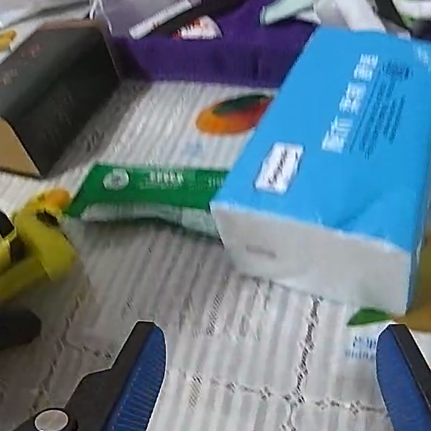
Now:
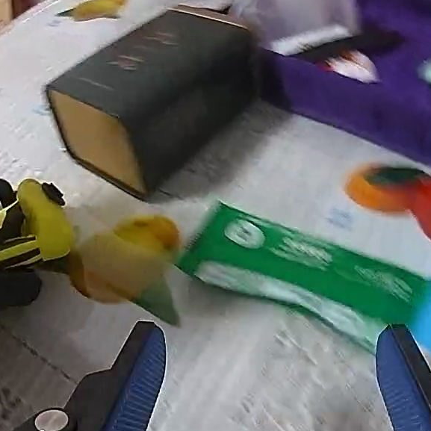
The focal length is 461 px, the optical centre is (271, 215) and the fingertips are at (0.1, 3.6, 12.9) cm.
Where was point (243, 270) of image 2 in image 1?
[116, 205]
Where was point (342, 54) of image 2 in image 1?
[192, 22]
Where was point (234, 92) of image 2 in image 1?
[97, 77]
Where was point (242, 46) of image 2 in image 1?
[96, 39]
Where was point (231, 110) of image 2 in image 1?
[102, 93]
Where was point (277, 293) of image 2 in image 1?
[142, 213]
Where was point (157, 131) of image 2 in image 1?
[37, 122]
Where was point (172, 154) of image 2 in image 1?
[55, 138]
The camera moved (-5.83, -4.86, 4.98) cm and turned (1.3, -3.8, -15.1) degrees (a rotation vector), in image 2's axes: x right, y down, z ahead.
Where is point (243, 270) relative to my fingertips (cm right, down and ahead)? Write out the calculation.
Same point in image 1: (116, 205)
Lens distortion: small
Without the rotation = (116, 205) rotated by (-1.3, 3.8, 15.1) degrees = (156, 180)
Disparity in y = 180 - 270 = -90 px
Pixels from centre = 180 - 215 = -35 px
Depth = (focal length * move down - pixels from centre * move ahead) / disparity = (461 * (-4.86) - (-35) * 4.98) / (-90) = (-2240.46 - (-174.3)) / (-90) = -2066.16 / (-90) = 23.0 cm
Right of the camera = (x - centre x) * depth / focal length = (243 - 271) * 23.0 / 461 = -1.4 cm
Down from the camera = (y - centre y) * depth / focal length = (270 - 215) * 23.0 / 461 = 2.7 cm
Offset = (right, down, depth) - fingertips = (-1.4, 2.7, 23.0) - (0.1, 3.6, 12.9) = (-1.5, -0.9, 10.1) cm
Would closing now pinch that exact spot? no
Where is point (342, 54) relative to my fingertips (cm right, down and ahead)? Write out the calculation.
Same point in image 1: (192, 22)
Lens distortion: too large to triangulate
Estimated depth ~ 33.7 cm
Right of the camera ~ 5.5 cm
Down from the camera ~ -12.4 cm
Offset = (right, down, depth) - fingertips = (5.5, -12.4, 33.7) - (0.1, 3.6, 12.9) = (5.4, -16.0, 20.8) cm
Would closing now pinch that exact spot? no
